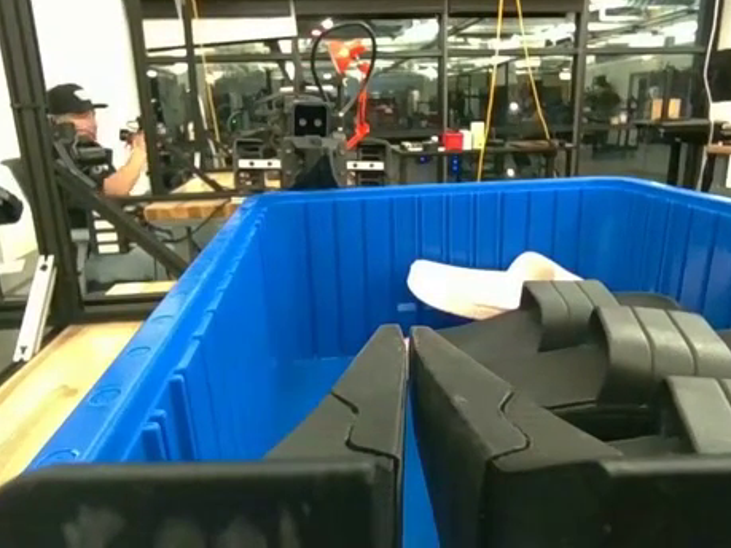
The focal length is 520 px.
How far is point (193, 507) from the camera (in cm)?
3.4
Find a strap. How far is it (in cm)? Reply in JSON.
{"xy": [661, 343], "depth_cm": 33.3}
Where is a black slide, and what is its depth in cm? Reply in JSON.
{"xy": [594, 379], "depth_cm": 36.1}
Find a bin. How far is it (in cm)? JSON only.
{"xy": [473, 222], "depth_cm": 60.4}
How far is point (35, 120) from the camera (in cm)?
68.9
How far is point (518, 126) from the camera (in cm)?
503.6
